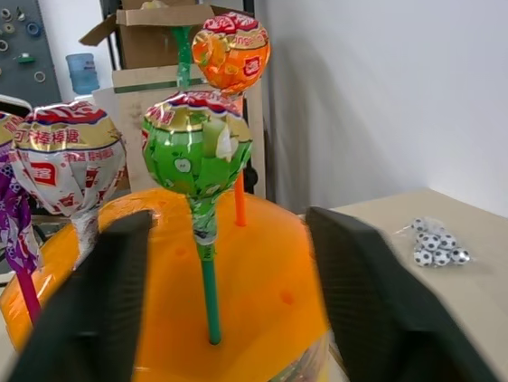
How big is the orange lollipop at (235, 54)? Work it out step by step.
Actual size ≈ 3.3 cm
Edges: (212, 18), (254, 82)
Size in pixels = √((254 − 212)² + (82 − 18)²) = 77 px
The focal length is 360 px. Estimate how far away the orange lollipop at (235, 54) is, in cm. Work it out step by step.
Depth = focal length × actual size / size in pixels = 360 × 3.3 / 77 = 15.4 cm
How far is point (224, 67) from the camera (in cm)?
15.1
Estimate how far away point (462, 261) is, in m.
0.467
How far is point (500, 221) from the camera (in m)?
0.563
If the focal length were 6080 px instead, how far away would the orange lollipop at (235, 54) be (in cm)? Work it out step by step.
Depth = focal length × actual size / size in pixels = 6080 × 3.3 / 77 = 260.6 cm
